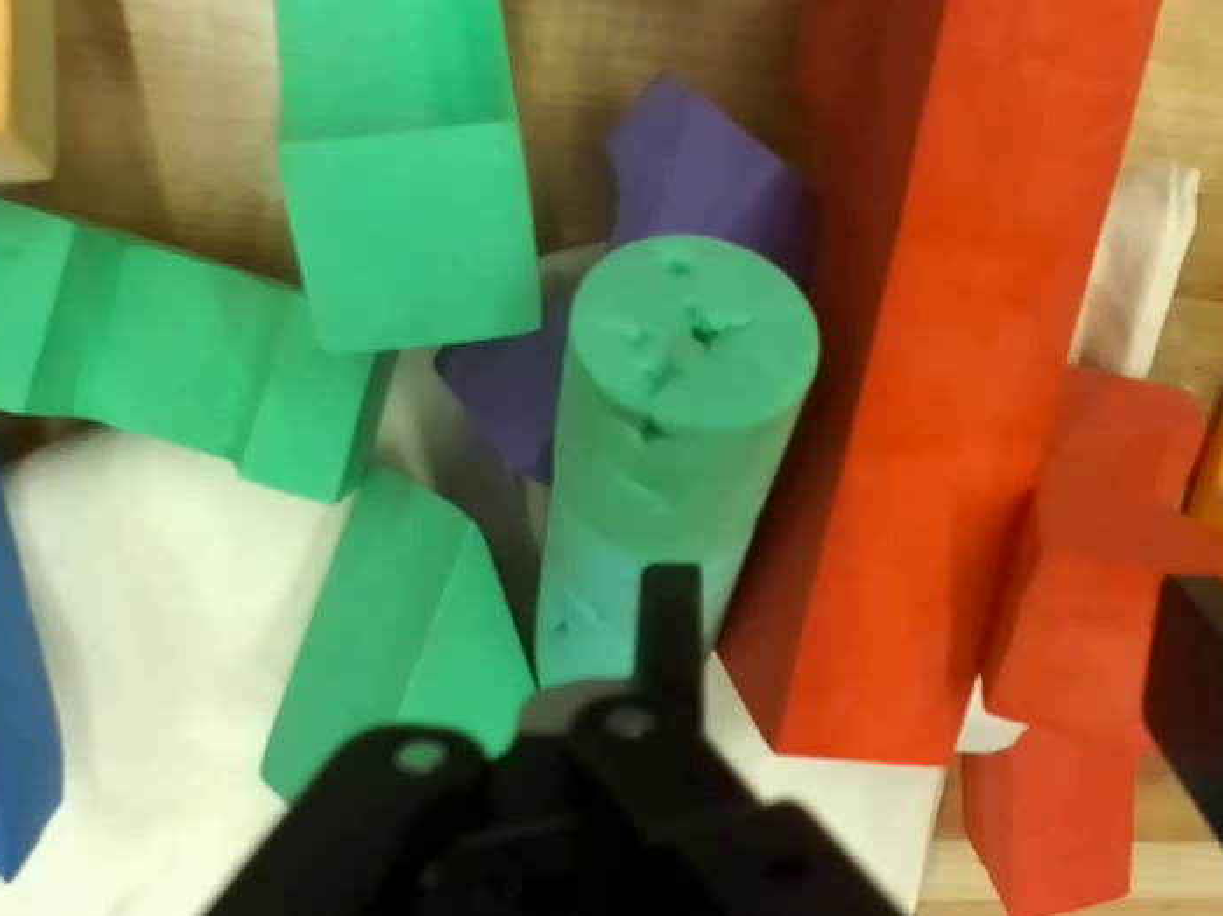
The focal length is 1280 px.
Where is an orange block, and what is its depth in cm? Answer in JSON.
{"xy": [1050, 790], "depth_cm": 35.1}
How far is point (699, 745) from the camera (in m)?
0.12
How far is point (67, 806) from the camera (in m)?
0.29
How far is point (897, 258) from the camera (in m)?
0.21
